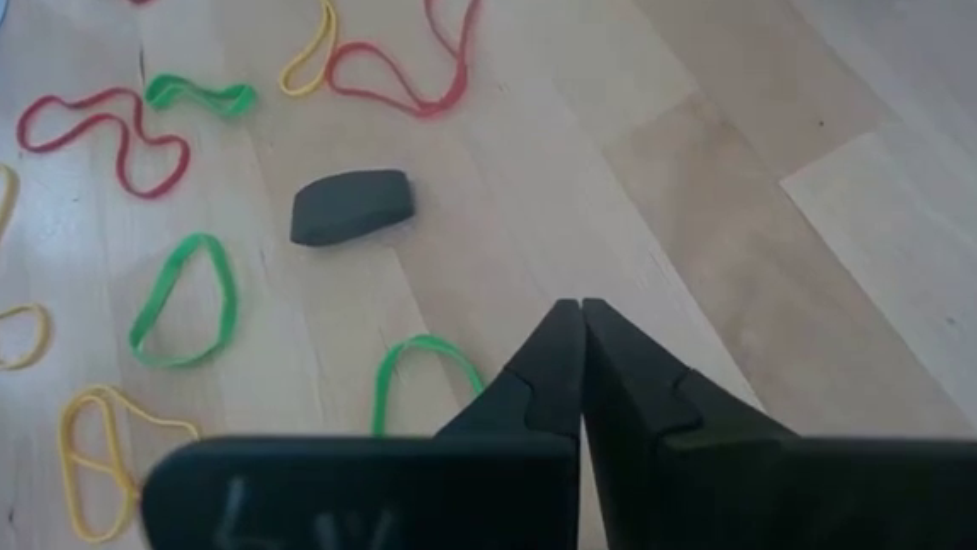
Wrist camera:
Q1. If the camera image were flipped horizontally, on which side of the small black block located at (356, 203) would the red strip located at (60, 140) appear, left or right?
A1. Right.

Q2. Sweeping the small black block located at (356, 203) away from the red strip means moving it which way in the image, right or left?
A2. Right.

